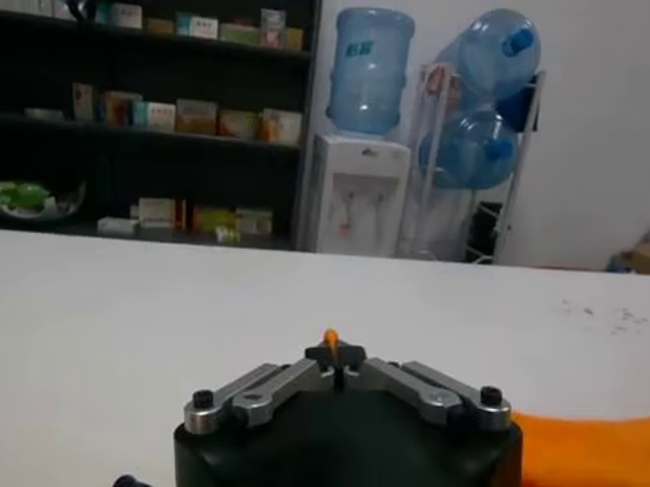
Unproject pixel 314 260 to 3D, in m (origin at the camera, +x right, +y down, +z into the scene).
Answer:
(-0.016, 0.024, 0.629)

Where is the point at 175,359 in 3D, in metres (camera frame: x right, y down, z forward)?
(-0.129, 0.099, 0.368)

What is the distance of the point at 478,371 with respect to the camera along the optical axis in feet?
1.340

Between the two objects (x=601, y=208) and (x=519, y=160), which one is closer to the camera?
(x=519, y=160)

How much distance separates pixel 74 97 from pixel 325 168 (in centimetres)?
97.7

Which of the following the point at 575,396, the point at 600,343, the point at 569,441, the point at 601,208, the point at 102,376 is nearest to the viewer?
the point at 569,441

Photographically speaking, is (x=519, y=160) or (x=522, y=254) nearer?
(x=519, y=160)

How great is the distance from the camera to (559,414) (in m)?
0.361

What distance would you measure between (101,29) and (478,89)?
4.062 feet

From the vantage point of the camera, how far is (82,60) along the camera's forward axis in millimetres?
1588

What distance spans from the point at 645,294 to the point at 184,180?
5.110ft

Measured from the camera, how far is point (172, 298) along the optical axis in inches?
18.45

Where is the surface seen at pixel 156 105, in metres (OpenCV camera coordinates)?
(-0.623, -0.511, 1.589)

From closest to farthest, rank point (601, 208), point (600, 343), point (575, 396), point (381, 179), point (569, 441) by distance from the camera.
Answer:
point (569, 441), point (575, 396), point (600, 343), point (381, 179), point (601, 208)

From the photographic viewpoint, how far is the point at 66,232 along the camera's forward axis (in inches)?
59.12

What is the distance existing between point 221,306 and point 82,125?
4.236 feet

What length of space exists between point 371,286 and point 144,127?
4.379 feet

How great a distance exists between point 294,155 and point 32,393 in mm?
1537

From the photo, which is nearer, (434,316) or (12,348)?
(12,348)

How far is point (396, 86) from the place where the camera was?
5.028 feet

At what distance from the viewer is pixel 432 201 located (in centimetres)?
198.1

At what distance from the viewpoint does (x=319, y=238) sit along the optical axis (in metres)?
1.559

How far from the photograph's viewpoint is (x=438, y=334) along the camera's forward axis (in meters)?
0.466
